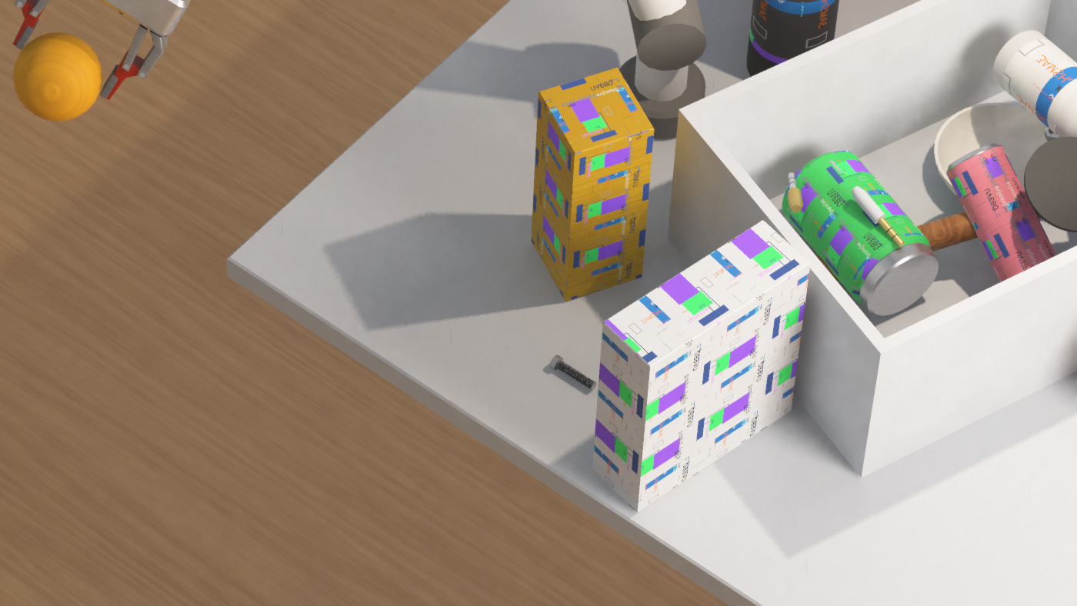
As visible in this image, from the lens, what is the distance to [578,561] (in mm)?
4535

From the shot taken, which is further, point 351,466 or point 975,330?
point 351,466

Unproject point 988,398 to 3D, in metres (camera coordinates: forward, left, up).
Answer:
(3.549, -0.379, -0.081)

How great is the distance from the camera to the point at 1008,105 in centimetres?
373.7

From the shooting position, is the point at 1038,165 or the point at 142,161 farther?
the point at 142,161

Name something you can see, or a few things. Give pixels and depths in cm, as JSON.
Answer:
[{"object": "box", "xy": [591, 184], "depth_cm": 351.7}, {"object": "jar", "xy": [858, 238], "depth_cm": 358.6}]

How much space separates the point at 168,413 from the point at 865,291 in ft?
4.151

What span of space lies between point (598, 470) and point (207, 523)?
3.671 feet

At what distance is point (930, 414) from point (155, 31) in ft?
2.394

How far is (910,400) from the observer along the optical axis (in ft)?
11.400

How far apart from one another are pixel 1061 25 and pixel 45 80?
0.895 m

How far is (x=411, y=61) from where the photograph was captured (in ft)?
16.316

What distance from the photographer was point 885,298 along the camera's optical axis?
3.597m

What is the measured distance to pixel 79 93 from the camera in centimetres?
359.4

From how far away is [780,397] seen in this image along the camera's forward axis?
3.534 metres

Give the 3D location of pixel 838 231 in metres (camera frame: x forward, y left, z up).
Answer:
(3.599, -0.256, 0.061)

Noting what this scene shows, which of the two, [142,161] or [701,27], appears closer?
[701,27]

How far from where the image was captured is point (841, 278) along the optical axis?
360.6cm
